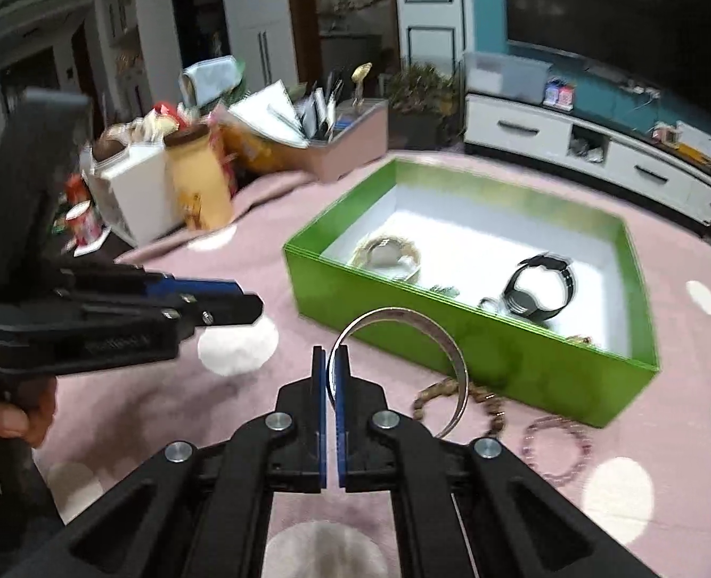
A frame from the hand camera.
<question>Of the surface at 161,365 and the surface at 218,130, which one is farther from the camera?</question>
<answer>surface at 218,130</answer>
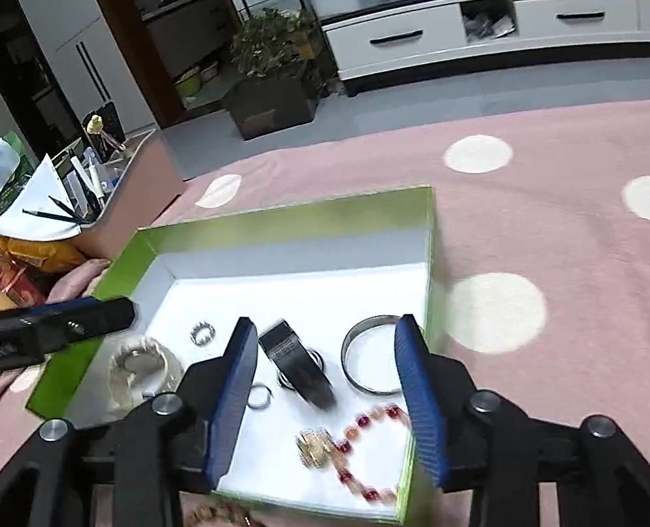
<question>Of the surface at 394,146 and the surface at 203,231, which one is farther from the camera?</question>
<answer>surface at 394,146</answer>
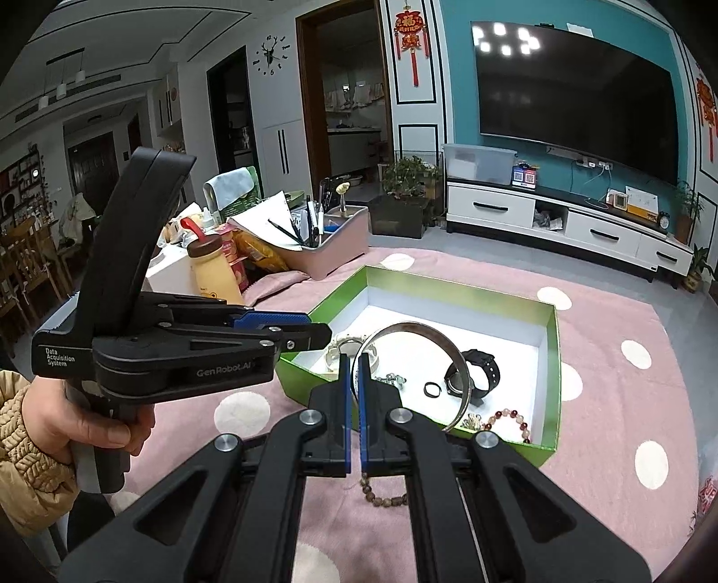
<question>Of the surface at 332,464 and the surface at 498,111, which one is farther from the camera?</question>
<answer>surface at 498,111</answer>
